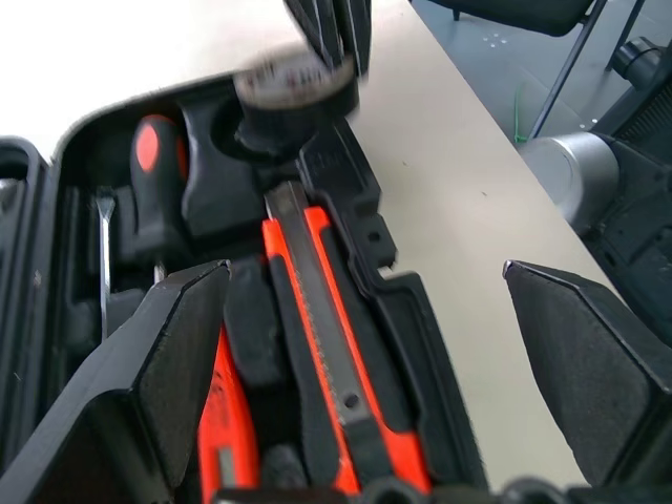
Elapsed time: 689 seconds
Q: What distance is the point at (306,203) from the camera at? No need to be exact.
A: Roughly 7 inches from the viewpoint.
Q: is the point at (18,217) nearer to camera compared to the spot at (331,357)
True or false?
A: False.
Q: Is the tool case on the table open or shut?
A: The tool case is open, with the tools inside showing.
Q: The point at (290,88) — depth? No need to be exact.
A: 7 inches, roughly.
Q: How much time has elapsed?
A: 689 seconds have elapsed.
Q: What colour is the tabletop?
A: Off-white or cream.
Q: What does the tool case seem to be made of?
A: It seems to be made of moulded plastic.
